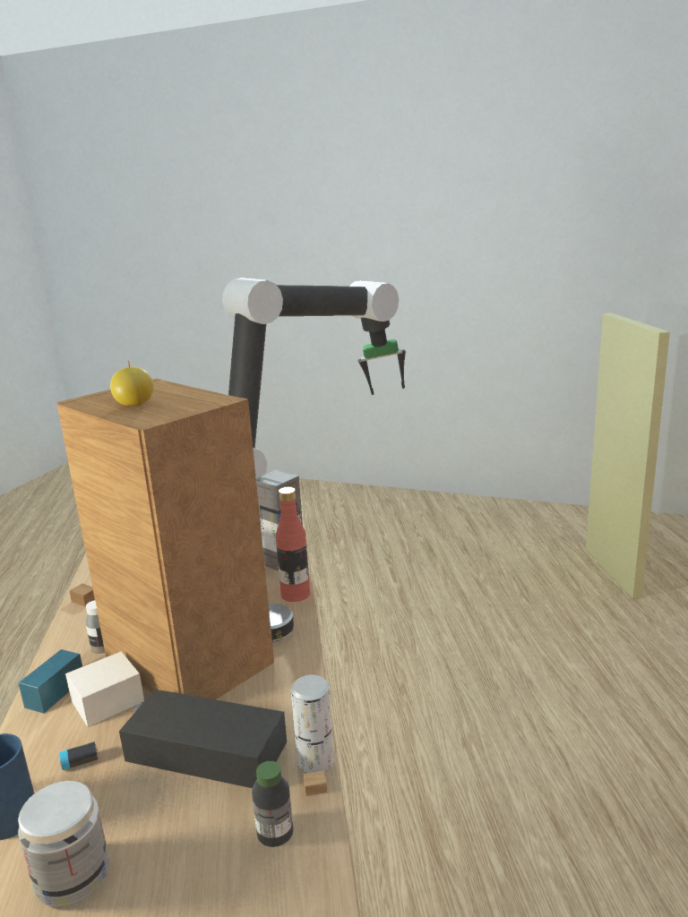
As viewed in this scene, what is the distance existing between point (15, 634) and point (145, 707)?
2206 mm

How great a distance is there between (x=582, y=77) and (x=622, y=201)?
57.2 centimetres

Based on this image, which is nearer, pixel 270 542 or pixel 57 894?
pixel 57 894

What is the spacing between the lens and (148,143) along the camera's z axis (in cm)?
407.0

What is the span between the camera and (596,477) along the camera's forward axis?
127.66 inches

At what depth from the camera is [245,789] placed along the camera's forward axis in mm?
996

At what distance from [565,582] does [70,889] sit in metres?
2.650

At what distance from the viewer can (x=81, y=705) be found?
1.130 meters

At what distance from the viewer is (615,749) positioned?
2.213m

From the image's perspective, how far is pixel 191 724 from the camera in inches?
40.97

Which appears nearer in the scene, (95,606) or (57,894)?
(57,894)

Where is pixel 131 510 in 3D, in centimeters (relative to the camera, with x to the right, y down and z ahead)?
(-31.4, 7.7, 106.2)

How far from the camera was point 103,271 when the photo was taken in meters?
4.467

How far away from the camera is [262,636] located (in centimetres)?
122.9

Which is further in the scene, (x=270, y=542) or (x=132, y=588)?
(x=270, y=542)

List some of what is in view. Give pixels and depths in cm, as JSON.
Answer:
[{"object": "block", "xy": [314, 783], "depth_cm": 97.6}]

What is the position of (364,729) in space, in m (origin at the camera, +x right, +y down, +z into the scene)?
(0.066, 0.884, 2.350)

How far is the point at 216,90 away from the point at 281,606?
3.371m
